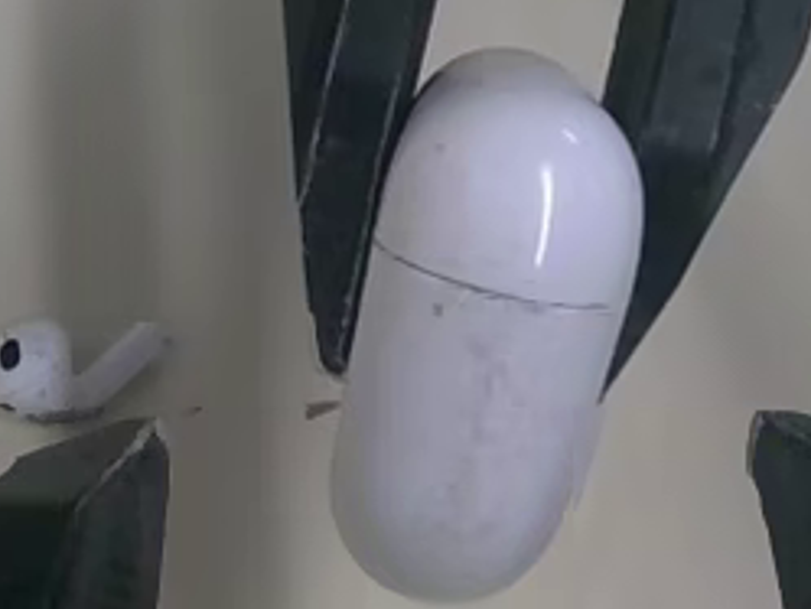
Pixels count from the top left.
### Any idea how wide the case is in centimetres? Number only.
1.9

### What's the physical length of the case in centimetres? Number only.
4.2

